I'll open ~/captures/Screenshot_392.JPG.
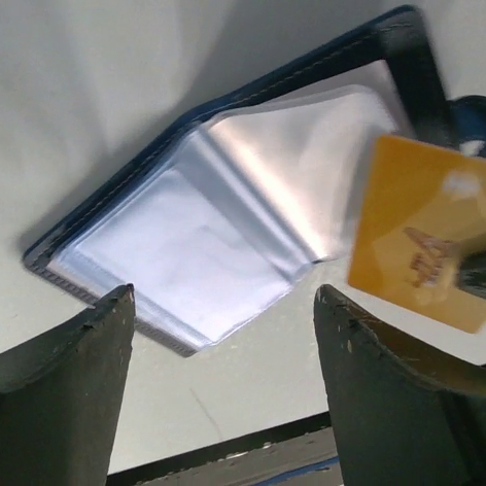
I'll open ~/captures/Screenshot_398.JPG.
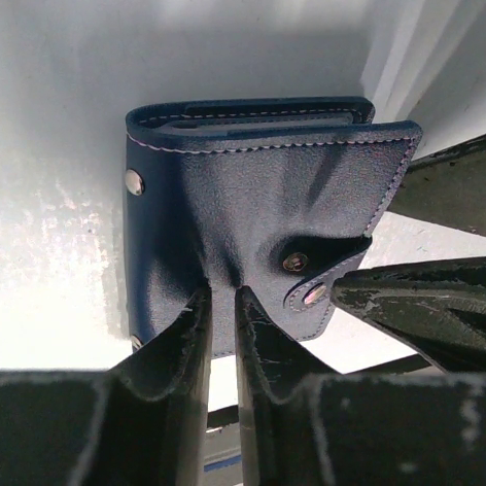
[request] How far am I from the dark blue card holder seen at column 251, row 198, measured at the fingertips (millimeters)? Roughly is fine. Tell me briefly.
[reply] Looks like 44 millimetres.
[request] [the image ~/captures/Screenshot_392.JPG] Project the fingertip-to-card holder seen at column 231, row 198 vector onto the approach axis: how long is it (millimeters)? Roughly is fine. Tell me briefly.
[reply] Something like 43 millimetres.
